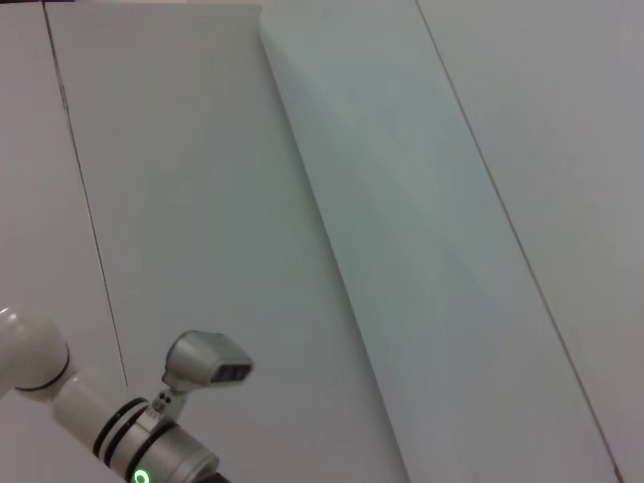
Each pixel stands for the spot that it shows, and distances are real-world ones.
d(the spot at pixel [360, 226], the spot at pixel [48, 206]): 47.0 cm
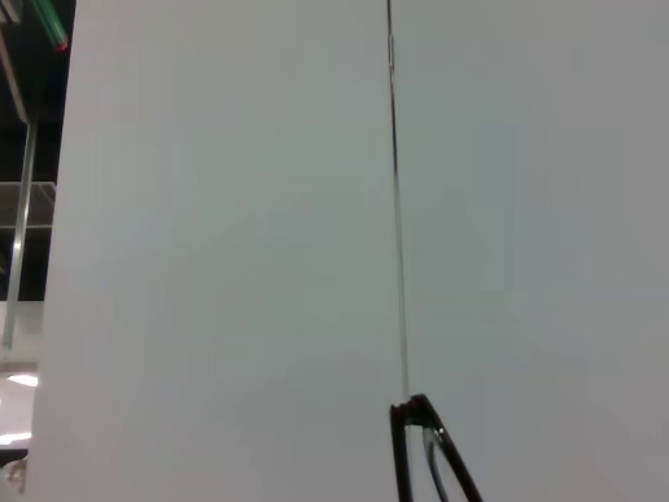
d(the spot at pixel [457, 317], the spot at pixel [263, 119]): 30.7 cm
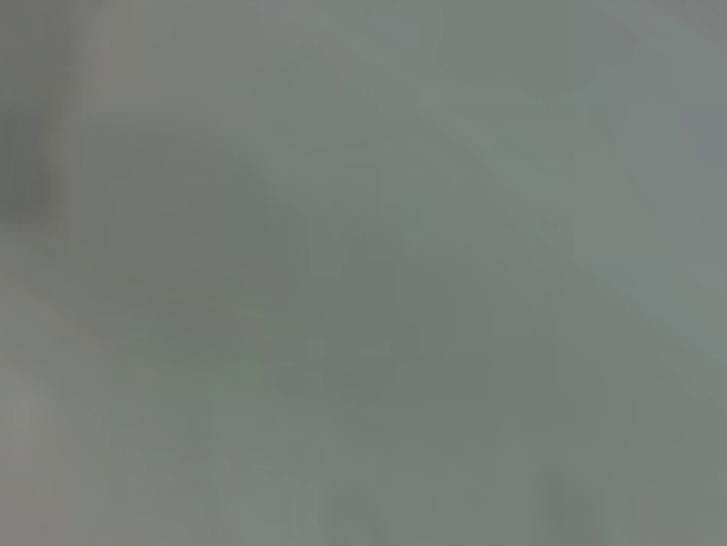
d(the spot at pixel [401, 503], the spot at pixel [122, 190]): 8.5 cm
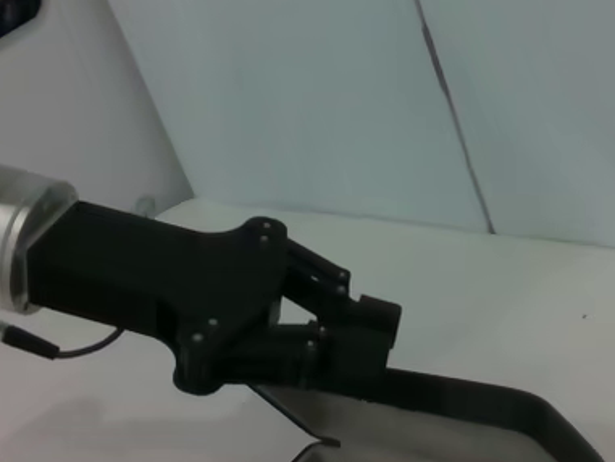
d(the spot at pixel [118, 159], the spot at pixel [604, 361]): 59.6 cm
